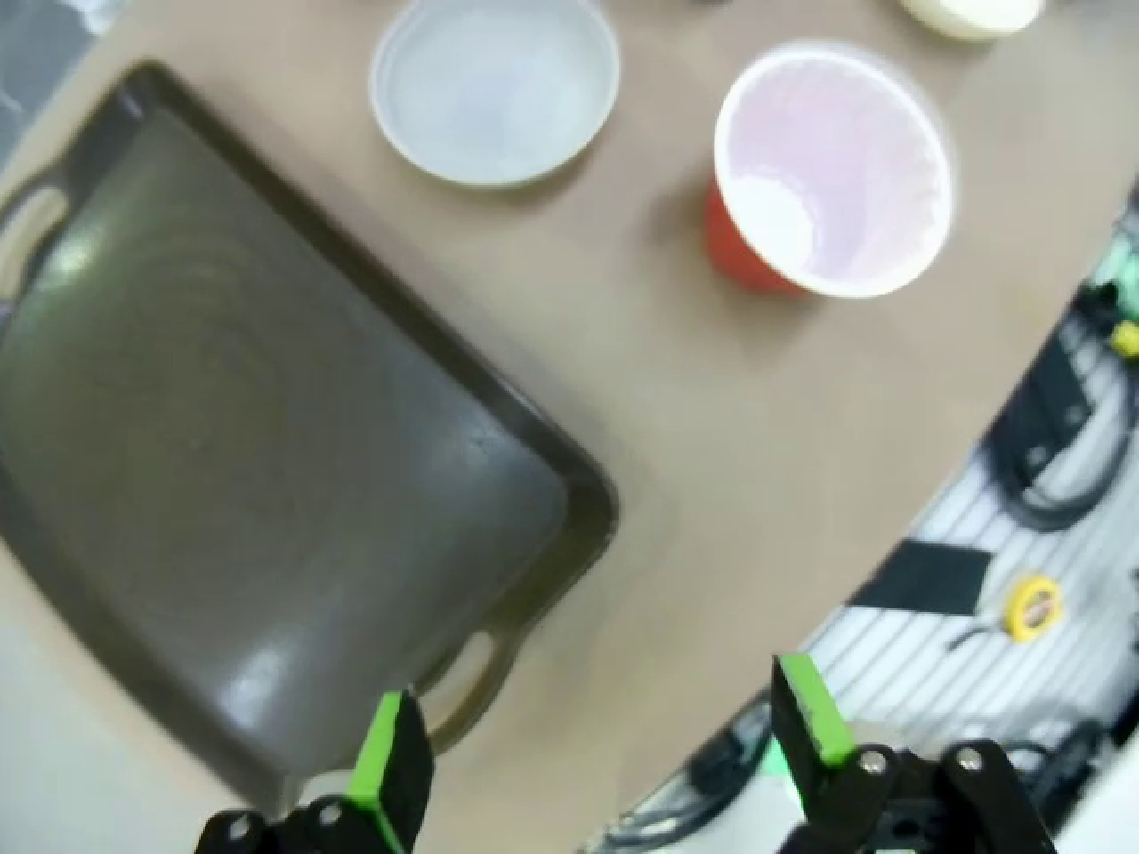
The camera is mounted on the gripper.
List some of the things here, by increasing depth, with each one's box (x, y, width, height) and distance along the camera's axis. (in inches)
red plastic cup: [705, 43, 251, 256], 10.2 in
white bowl: [368, 0, 251, 187], 11.6 in
black tray: [0, 64, 618, 744], 12.3 in
yellow tape roll: [1006, 576, 55, 66], 18.6 in

